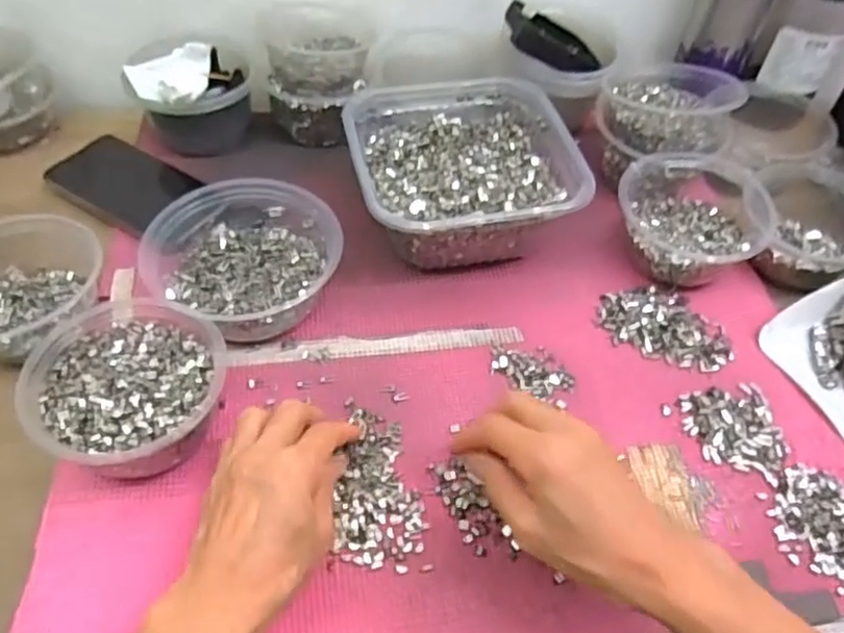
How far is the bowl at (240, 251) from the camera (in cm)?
50.6
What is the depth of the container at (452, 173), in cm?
56.2
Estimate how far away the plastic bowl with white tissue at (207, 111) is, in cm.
60.5
